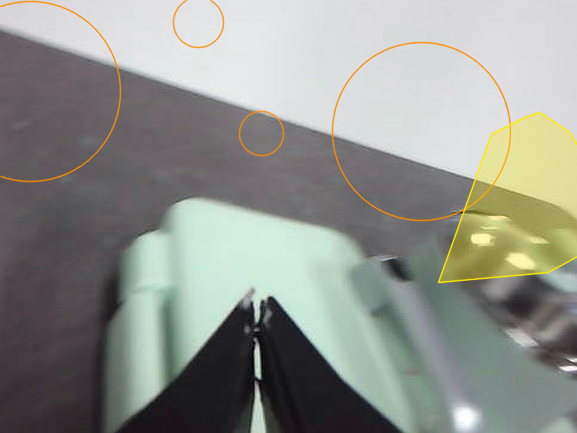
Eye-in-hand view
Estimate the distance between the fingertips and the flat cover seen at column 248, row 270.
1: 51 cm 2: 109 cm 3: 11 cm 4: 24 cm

4

